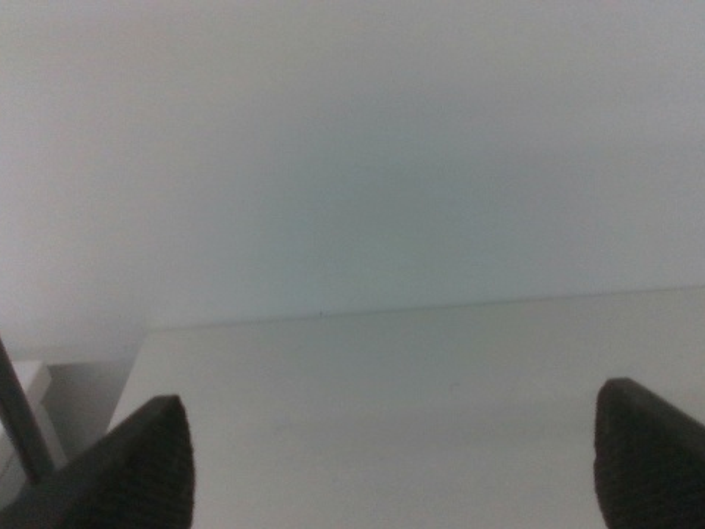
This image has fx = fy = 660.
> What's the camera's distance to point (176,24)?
55.1 centimetres
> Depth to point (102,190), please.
61.2 centimetres
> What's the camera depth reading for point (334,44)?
56.0 centimetres
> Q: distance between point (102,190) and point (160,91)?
10.8 centimetres
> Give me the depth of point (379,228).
63.4 centimetres
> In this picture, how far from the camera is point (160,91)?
57.5 centimetres
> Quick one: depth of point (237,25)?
55.3 centimetres
